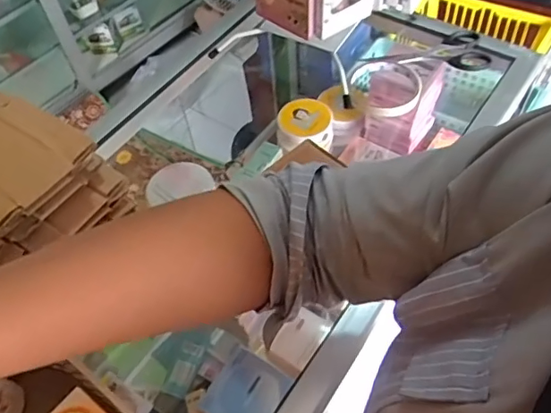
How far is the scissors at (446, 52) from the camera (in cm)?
64.4
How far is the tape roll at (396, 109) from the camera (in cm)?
61.2
